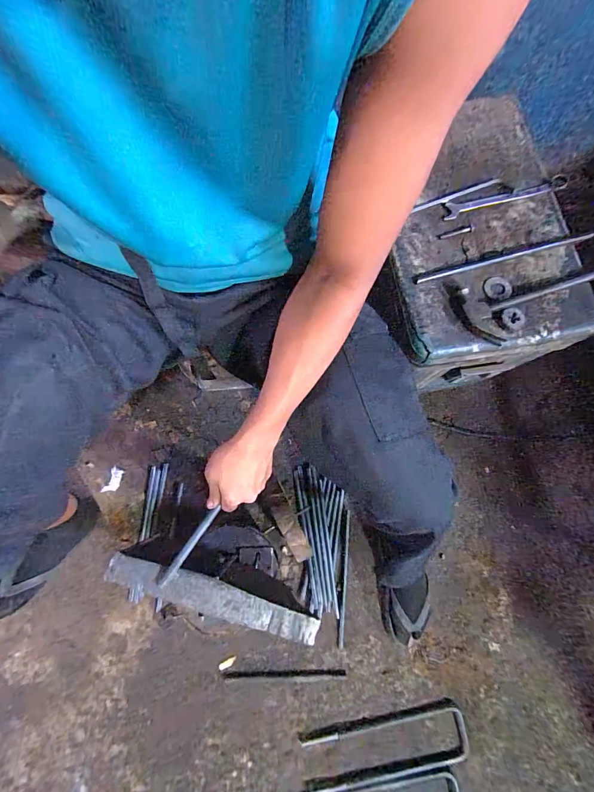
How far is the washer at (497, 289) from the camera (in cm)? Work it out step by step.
Edges: (482, 289), (512, 289)
Actual size ≈ 5.0 cm
Size in pixels = 512 - 482 = 30 px
Focal length ≈ 340 px
Distance = focal length · actual size / size in pixels = 340 · 5.0 / 30 = 56.7 cm
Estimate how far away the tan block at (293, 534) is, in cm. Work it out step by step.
Edges: (280, 506), (304, 561)
Actual size ≈ 11.7 cm
Size in pixels = √((304 - 280)² + (561 - 506)²) = 60 px
Distance = focal length · actual size / size in pixels = 340 · 11.7 / 60 = 66.3 cm
